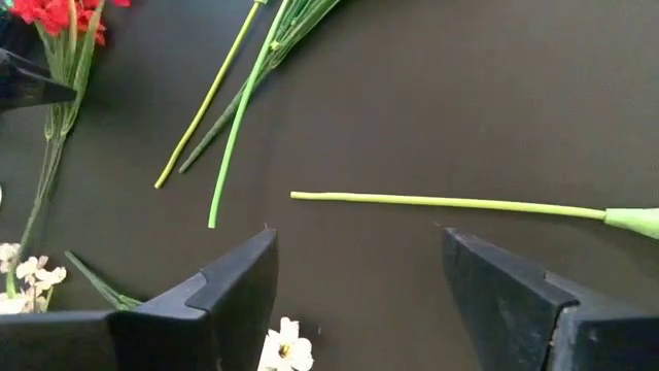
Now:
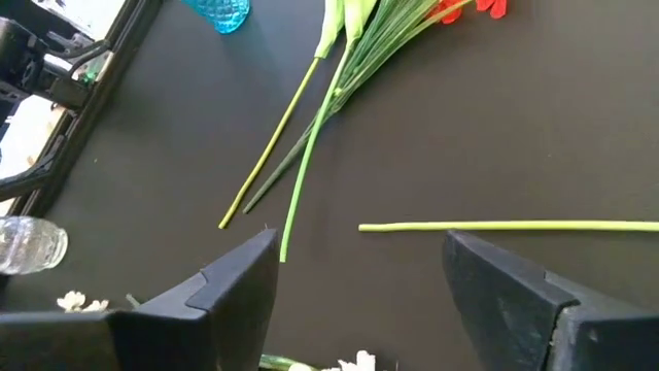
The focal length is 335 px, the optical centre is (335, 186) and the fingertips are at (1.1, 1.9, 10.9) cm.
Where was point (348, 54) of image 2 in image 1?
[287, 2]
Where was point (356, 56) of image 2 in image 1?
[295, 4]
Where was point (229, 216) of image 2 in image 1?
[164, 176]
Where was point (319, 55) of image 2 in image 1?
[259, 0]
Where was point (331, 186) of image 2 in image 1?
[265, 149]
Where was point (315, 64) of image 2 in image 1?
[255, 9]
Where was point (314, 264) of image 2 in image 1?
[246, 230]
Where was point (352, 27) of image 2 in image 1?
out of view
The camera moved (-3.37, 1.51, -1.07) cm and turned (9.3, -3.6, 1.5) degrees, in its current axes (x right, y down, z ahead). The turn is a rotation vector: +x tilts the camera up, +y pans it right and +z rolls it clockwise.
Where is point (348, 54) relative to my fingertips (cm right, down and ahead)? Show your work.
Same point in image 1: (287, 2)
Lens distortion: small
Corrected for the turn = (287, 2) rotated by (-9.3, 3.6, -1.5) degrees = (307, 69)
Shift in x = 307 − 348 = -41 px
Pixels from centre = 307 − 335 = -28 px
Depth = (focal length × move right − pixels from centre × move ahead) / shift = (335 × (-3.37) − (-28) × (-1.07)) / (-41) = (-1128.95 − 29.96) / (-41) = -1158.91 / (-41) = 28.3 cm
Right of the camera = (x − centre x) × depth / focal length = (348 − 335) × 28.3 / 335 = 1.1 cm
Down from the camera = (y − centre y) × depth / focal length = (54 − 186) × 28.3 / 335 = -11.2 cm
From the fingertips = (right, down, depth) − fingertips = (1.1, -11.2, 28.3) − (1.1, 1.9, 10.9) = (0.0, -13.1, 17.4) cm
Between the fingers? no
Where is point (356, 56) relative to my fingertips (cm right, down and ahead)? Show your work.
Same point in image 1: (295, 4)
Lens distortion: small
Corrected for the turn = (295, 4) rotated by (-9.3, 3.6, -1.5) degrees = (315, 71)
Shift in x = 315 − 356 = -41 px
Pixels from centre = 315 − 335 = -20 px
Depth = (focal length × move right − pixels from centre × move ahead) / shift = (335 × (-3.37) − (-20) × (-1.07)) / (-41) = (-1128.95 − 21.4) / (-41) = -1150.35 / (-41) = 28.1 cm
Right of the camera = (x − centre x) × depth / focal length = (356 − 335) × 28.1 / 335 = 1.8 cm
Down from the camera = (y − centre y) × depth / focal length = (56 − 186) × 28.1 / 335 = -10.9 cm
From the fingertips = (right, down, depth) − fingertips = (1.8, -10.9, 28.1) − (1.1, 1.9, 10.9) = (0.7, -12.8, 17.2) cm
Between the fingers? no
